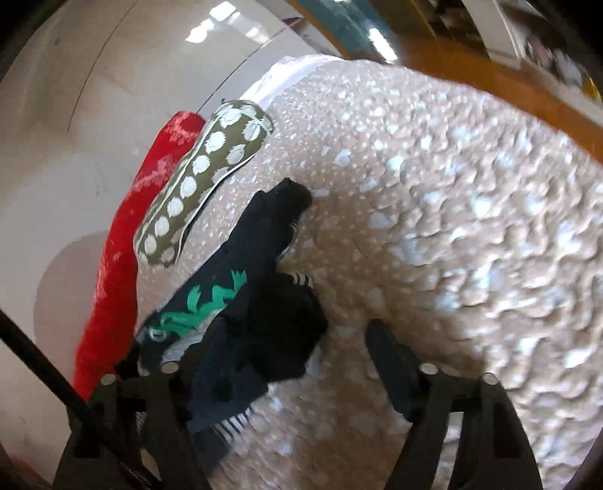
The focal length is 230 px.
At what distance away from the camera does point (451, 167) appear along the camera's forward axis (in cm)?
10.9

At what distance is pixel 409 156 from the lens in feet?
0.43

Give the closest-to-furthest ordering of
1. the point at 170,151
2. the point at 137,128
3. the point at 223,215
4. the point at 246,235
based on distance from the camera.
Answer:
the point at 246,235 → the point at 223,215 → the point at 170,151 → the point at 137,128

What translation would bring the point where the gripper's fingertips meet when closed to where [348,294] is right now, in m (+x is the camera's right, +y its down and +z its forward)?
(0.028, -0.016, 0.001)

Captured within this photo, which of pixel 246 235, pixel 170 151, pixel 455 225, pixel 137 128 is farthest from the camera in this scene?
pixel 137 128

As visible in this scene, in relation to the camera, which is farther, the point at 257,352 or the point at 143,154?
the point at 143,154

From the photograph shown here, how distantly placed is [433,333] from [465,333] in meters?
0.02

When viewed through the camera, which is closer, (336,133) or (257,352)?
(257,352)

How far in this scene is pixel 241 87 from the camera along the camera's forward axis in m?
1.48

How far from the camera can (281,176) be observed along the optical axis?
25.0 centimetres

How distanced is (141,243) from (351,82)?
0.48 meters

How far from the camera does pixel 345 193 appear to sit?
6.25 inches

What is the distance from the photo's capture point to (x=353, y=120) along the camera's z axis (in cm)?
18.2

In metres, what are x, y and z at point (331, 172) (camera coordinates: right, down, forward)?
(0.027, -0.070, 0.176)

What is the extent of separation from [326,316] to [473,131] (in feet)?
0.52

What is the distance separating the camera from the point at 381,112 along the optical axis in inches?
6.40

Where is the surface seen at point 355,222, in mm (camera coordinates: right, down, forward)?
(37, -23, 144)

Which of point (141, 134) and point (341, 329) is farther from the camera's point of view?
point (141, 134)

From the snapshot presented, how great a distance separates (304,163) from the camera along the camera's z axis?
21.8 centimetres

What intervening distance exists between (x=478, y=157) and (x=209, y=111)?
2.10m

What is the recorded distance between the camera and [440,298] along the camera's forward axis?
0.09 meters

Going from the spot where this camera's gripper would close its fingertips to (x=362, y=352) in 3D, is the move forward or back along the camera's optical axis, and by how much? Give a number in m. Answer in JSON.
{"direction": "back", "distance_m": 0.019}

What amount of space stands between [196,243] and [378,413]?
38.0 cm

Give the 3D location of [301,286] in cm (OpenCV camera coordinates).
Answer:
(0.2, 1.7, 14.5)

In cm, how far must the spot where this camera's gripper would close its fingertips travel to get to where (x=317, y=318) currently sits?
1.0

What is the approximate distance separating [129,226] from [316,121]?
27.62 inches

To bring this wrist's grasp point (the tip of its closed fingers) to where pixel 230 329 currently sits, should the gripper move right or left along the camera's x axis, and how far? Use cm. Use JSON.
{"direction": "left", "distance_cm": 3.4}
